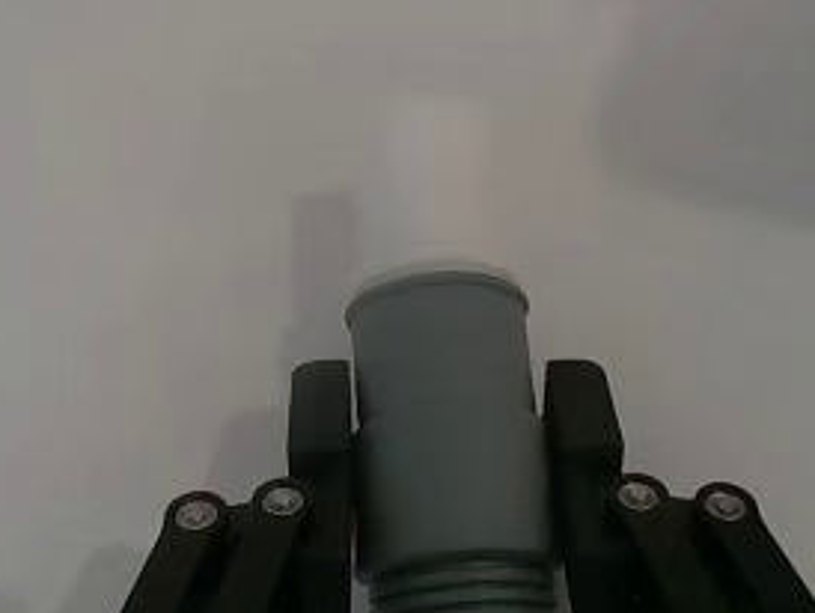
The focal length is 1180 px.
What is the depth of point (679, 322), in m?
0.17
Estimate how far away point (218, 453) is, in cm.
16.9
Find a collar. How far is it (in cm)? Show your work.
Position in the image: (441, 397)
Endpoints: (360, 466), (544, 450)
Span in pixels = √((544 - 360)² + (466 - 450)²) = 185 px
Actual span ≈ 2.4 cm
Distance from the camera = focal length × actual span / span in pixels = 1180 × 2.4 / 185 = 15.3 cm
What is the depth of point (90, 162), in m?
0.19
